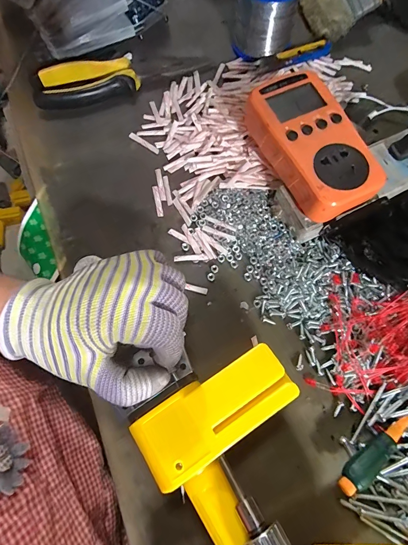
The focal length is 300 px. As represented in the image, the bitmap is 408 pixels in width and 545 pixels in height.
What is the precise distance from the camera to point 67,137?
1.021ft

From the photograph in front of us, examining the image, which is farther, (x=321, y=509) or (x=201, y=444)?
(x=321, y=509)

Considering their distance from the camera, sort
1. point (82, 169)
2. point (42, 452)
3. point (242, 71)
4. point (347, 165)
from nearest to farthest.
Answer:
1. point (42, 452)
2. point (347, 165)
3. point (82, 169)
4. point (242, 71)

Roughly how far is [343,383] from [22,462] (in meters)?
0.240

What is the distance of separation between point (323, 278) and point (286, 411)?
0.383 feet

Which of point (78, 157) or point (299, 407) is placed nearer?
point (299, 407)

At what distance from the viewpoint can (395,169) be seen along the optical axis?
0.268 metres

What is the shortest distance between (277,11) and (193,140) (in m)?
0.148

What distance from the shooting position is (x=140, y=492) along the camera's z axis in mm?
228

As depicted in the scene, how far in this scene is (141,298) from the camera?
188 mm

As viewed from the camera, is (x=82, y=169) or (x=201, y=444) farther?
(x=82, y=169)

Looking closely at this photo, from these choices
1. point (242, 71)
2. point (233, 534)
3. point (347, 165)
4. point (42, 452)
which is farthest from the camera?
point (242, 71)

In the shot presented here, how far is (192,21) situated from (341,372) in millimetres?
413

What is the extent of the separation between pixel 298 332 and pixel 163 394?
13.0cm

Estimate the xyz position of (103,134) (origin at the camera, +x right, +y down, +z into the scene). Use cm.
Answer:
(-10.7, -14.6, 31.4)

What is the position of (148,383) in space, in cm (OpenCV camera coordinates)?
(-3.7, 7.4, 19.8)

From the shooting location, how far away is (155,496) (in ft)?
0.750

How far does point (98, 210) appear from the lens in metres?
0.292

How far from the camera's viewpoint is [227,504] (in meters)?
0.188

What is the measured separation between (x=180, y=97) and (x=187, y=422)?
0.315 m

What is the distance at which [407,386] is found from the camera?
237 millimetres

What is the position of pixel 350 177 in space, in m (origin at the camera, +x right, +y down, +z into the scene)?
(0.111, -0.072, 0.226)

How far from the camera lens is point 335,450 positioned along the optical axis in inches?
9.44
